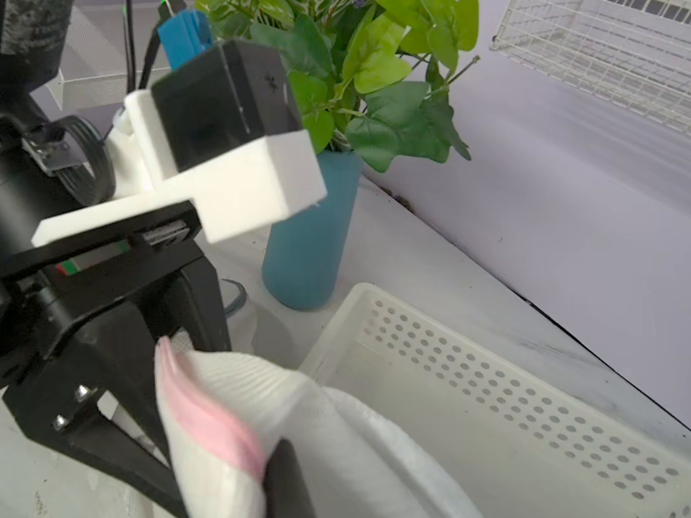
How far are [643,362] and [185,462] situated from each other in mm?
658

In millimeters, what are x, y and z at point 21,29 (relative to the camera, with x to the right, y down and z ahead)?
(-106, -70, 118)

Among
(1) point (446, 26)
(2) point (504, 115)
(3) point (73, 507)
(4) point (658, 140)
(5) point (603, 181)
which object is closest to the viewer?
(1) point (446, 26)

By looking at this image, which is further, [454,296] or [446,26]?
[454,296]

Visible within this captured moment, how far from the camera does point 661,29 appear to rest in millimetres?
488

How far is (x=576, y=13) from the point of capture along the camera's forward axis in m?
0.52

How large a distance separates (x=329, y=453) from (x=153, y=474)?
0.09 m

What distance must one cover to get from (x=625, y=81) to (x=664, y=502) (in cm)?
38.5

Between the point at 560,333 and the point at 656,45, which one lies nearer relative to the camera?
the point at 656,45

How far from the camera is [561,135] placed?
0.59 meters

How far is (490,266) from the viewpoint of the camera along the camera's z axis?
714 mm

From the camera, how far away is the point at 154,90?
0.11m

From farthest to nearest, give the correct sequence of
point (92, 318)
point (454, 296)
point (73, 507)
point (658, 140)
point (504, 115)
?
point (454, 296) → point (504, 115) → point (658, 140) → point (73, 507) → point (92, 318)

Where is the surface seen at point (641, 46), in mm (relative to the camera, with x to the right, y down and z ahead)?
(291, -205, 502)

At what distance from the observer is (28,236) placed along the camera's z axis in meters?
0.13

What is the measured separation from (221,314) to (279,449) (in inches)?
3.74

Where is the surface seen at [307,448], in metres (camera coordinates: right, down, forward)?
(-0.010, 0.038, 0.099)

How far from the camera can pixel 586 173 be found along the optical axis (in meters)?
0.58

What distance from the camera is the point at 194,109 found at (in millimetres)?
102

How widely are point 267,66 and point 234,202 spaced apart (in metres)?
0.03

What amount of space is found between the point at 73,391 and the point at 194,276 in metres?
0.06

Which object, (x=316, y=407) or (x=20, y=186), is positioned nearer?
(x=316, y=407)

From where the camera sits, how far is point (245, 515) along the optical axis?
0.235ft
